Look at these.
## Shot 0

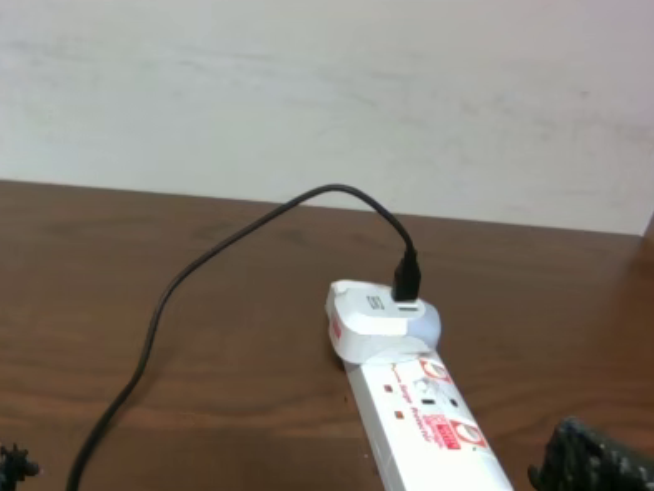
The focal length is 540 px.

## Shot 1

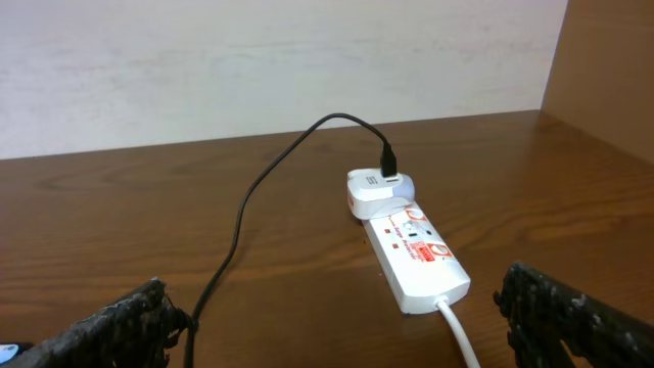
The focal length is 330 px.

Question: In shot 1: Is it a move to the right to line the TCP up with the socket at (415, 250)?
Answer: yes

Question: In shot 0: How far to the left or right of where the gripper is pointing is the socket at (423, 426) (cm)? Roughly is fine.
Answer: right 9 cm

